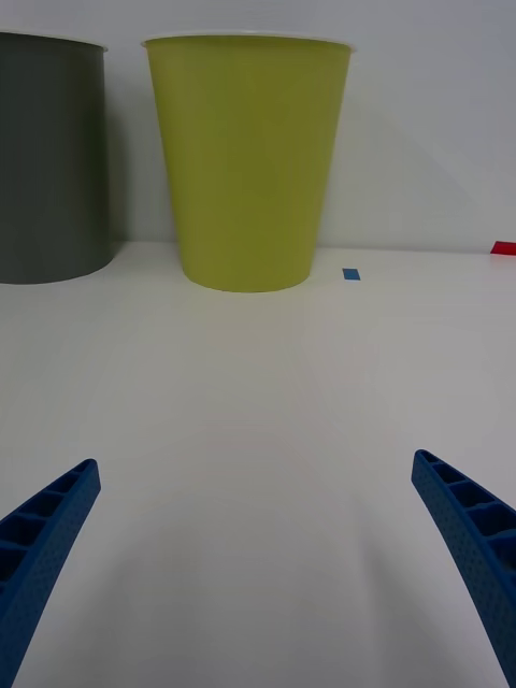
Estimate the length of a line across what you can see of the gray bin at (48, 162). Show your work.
Actual size ≈ 23.0 cm
Edge pixels: (61, 39), (61, 280)
Apparent size = 280 - 39 = 241 px
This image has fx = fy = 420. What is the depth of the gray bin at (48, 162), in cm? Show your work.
Depth = focal length × actual size / apparent size = 420 × 23.0 / 241 = 40.1 cm
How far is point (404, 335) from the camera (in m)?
0.39
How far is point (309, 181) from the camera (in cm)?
41.6
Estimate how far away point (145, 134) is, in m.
0.54
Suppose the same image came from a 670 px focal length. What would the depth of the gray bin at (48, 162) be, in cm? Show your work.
Depth = focal length × actual size / apparent size = 670 × 23.0 / 241 = 63.9 cm
